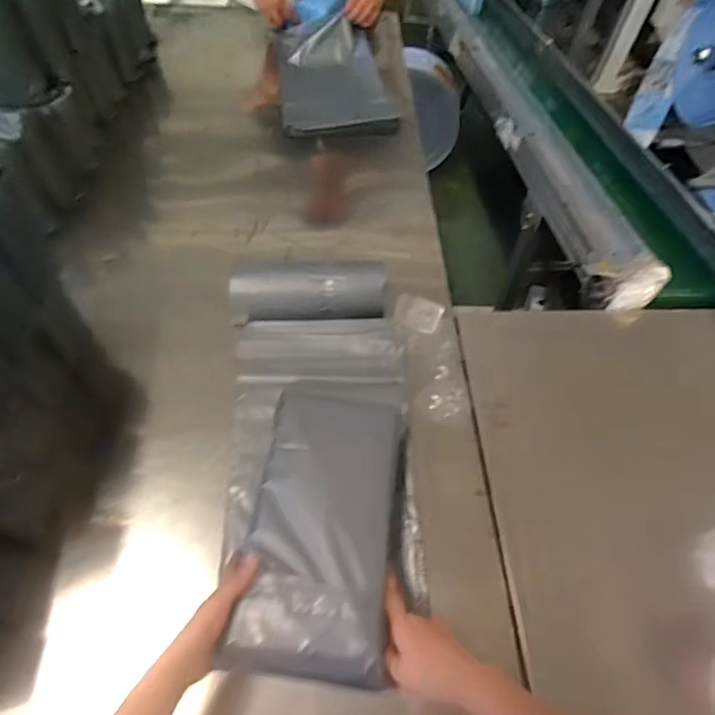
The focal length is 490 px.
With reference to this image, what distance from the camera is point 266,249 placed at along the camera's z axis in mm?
932

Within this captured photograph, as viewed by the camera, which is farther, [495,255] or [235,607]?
[495,255]

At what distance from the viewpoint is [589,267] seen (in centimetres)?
95.0

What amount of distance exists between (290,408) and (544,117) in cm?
97.1

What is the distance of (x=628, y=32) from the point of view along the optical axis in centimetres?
181.1

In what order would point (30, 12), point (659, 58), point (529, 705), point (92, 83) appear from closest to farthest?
point (529, 705)
point (30, 12)
point (92, 83)
point (659, 58)

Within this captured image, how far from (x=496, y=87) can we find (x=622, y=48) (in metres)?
0.977

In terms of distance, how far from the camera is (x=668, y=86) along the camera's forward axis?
1744mm

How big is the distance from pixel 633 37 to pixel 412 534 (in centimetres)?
207.4

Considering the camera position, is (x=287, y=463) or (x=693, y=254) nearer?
(x=287, y=463)

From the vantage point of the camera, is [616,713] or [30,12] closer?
[616,713]

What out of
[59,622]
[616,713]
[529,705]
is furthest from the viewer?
[59,622]

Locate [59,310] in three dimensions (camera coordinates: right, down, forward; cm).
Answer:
(-42.7, -6.8, 69.7)

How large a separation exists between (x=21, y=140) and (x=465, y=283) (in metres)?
1.778

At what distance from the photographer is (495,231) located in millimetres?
2069

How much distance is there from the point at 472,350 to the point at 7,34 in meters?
0.854

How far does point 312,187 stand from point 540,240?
0.782 metres

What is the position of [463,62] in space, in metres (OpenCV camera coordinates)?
(0.325, -0.908, 1.501)

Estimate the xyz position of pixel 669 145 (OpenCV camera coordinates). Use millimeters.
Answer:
(1222, -829, 1907)

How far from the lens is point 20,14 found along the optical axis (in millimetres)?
724

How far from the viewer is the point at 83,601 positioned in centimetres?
63.9

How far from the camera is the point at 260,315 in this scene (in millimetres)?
811

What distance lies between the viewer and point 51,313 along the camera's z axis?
68.0 centimetres
